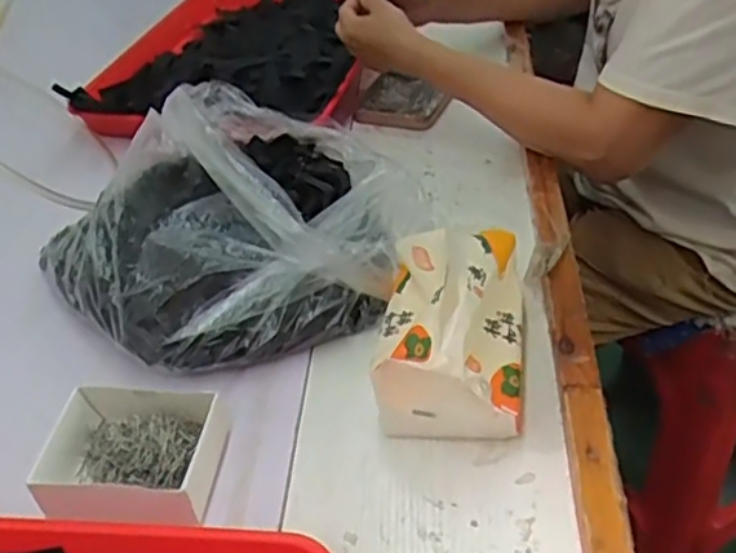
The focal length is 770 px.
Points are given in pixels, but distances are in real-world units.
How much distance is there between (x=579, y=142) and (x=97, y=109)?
0.50m

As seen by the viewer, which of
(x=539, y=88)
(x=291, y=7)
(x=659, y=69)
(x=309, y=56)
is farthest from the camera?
(x=291, y=7)

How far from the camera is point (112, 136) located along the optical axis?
2.680ft

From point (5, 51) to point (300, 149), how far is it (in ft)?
2.48

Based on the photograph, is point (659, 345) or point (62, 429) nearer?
point (62, 429)

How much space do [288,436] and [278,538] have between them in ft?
0.34

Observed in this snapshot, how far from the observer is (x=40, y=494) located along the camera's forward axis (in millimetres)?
458

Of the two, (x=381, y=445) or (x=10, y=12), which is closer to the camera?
(x=381, y=445)

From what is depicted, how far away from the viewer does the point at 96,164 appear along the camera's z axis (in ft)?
2.64

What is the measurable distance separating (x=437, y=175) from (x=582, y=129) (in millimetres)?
151

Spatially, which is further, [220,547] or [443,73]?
[443,73]

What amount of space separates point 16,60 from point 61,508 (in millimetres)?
980

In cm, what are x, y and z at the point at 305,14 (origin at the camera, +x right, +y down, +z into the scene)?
(-8.3, -34.8, 101.8)

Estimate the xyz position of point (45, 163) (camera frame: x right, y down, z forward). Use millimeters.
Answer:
(-351, -123, 835)

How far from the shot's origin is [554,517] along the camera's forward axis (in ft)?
1.48

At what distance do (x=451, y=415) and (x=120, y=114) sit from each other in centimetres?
50.5

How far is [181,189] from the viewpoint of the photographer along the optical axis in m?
0.62

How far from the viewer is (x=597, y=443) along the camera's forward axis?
45.4 cm

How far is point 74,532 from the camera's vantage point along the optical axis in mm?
432

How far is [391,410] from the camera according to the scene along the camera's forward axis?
1.596ft

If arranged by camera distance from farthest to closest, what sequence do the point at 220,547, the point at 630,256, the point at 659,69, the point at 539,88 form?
the point at 630,256 > the point at 539,88 > the point at 659,69 > the point at 220,547

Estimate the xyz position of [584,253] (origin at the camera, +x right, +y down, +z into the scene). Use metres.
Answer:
(0.231, -0.024, 0.818)

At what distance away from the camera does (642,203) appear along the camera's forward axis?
78.9 centimetres
